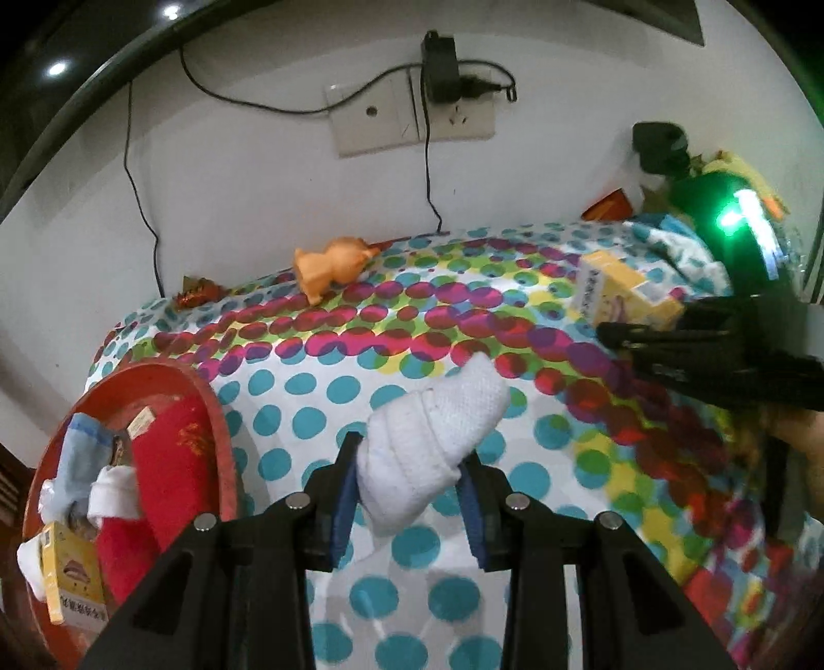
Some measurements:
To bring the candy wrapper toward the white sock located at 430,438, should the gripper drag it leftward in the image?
no

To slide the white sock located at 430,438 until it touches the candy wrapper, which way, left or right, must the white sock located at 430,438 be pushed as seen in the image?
left

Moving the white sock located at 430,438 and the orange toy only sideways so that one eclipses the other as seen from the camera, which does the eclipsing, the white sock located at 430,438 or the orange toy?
the white sock

